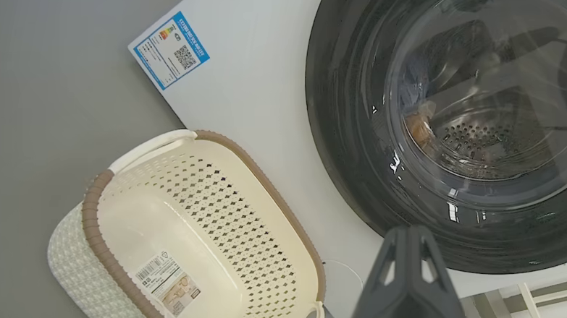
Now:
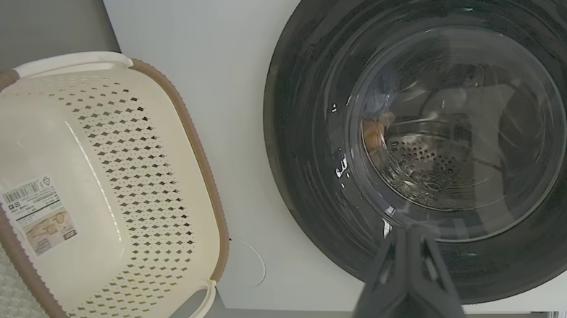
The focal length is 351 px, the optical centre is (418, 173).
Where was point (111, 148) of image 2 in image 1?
[206, 212]
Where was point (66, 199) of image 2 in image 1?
[185, 265]
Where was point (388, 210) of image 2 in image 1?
[451, 193]
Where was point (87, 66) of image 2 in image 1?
[162, 148]
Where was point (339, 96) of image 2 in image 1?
[376, 101]
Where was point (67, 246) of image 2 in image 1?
[196, 304]
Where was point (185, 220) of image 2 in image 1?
[282, 256]
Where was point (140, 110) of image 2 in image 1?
[217, 173]
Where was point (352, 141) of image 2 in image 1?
[398, 135]
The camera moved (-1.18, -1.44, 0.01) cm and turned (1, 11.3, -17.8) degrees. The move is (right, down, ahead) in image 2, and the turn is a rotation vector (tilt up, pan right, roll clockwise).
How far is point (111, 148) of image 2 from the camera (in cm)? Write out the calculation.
Match in image 1: (206, 212)
Lens distortion: too large to triangulate
Depth ≈ 41.4 cm
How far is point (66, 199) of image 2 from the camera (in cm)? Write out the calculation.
Match in image 1: (185, 265)
Lens distortion: too large to triangulate
Depth ≈ 37.8 cm
